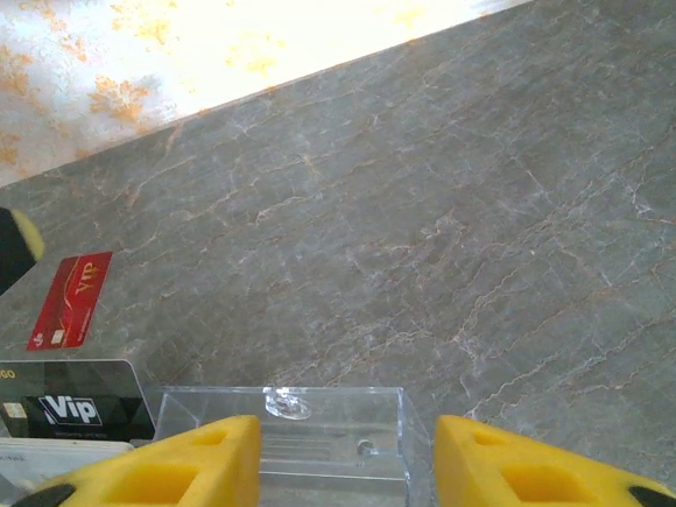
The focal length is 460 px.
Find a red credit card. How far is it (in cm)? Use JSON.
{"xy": [67, 314], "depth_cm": 36.0}
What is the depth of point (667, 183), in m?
0.29
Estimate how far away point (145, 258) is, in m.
0.37
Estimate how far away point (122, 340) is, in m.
0.33
